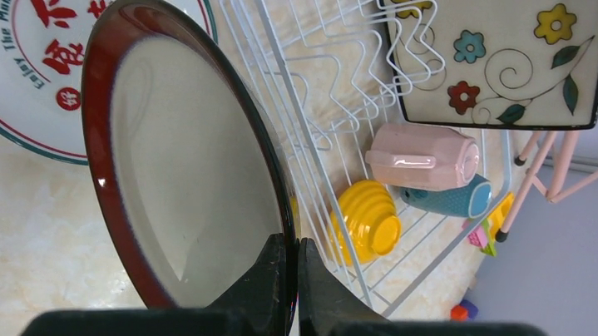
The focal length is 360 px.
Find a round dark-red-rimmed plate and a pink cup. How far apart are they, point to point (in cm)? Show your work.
Round dark-red-rimmed plate: pixel (191, 186), depth ≈ 19.2 cm
Pink cup: pixel (419, 157), depth ≈ 41.0 cm
Gap in the image plane ≈ 20.3 cm
Depth gap = 41.0 - 19.2 = 21.8 cm
Distance = sqrt(gap in the image plane^2 + depth gap^2) = sqrt(20.3^2 + 21.8^2) = 29.8 cm
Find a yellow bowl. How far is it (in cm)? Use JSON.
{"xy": [373, 224], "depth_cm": 45.1}
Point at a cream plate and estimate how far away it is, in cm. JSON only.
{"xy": [10, 43], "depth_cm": 26.2}
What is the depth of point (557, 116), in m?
0.369
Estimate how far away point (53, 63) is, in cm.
27.9
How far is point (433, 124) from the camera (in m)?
0.469
